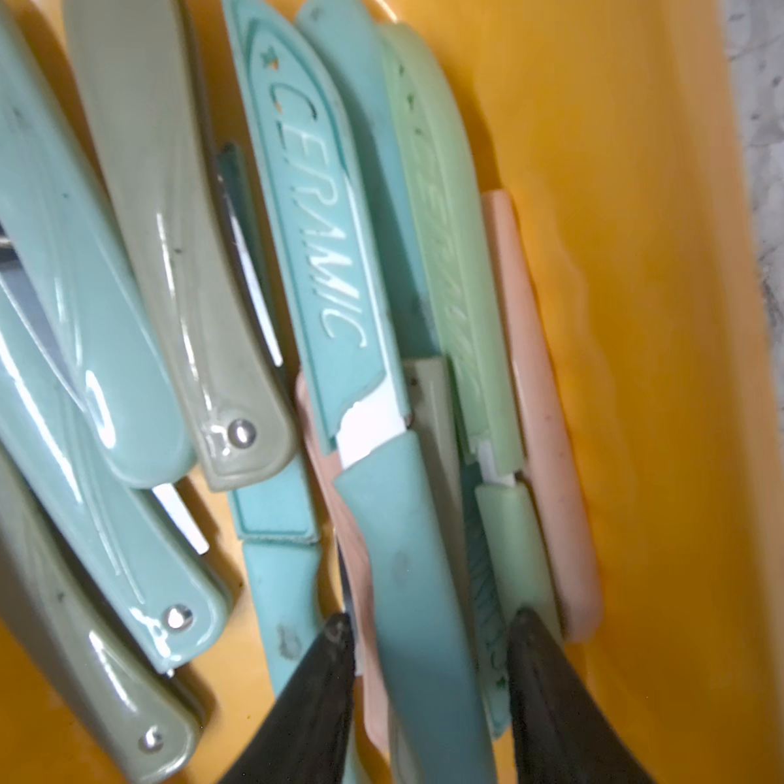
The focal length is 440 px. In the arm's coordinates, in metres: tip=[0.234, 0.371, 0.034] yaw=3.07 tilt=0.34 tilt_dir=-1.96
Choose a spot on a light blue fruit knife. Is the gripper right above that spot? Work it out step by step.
Light blue fruit knife: at (298, 123)
Spot straight below the gripper: (423, 640)
Gap right in the image ≈ -0.024 m
Gap up in the image ≈ 0.099 m
Image right, in the arm's axes = (cos(yaw), sin(yaw)) = (cos(3.07), sin(3.07)) = (-0.997, 0.072)
Image up, in the arm's axes = (-sin(yaw), cos(yaw)) = (-0.072, -0.997)
Move = gap right * image right + gap up * image up = -0.024 * (-0.997, 0.072) + 0.099 * (-0.072, -0.997) = (0.017, -0.100) m
Goal = tip + move = (0.234, 0.371) + (0.017, -0.100) = (0.251, 0.271) m
Distance to move = sqrt(0.017^2 + (-0.100)^2) = 0.101 m
Lined up (within 0.02 m)? 0.101 >= 0.02, so no
